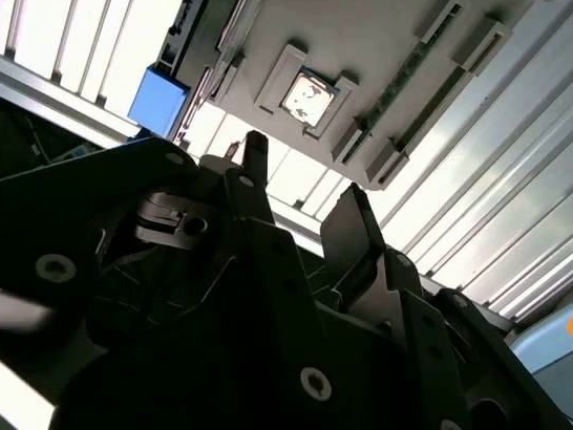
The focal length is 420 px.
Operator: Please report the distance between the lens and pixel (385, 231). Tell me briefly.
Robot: 0.41 metres, roughly.
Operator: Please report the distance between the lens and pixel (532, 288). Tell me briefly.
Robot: 0.44 metres, roughly.
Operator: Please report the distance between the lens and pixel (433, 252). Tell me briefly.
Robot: 0.42 metres, roughly.
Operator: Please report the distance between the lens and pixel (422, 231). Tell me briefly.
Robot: 0.41 metres, roughly.
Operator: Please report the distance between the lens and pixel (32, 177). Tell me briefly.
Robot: 0.08 metres, roughly.
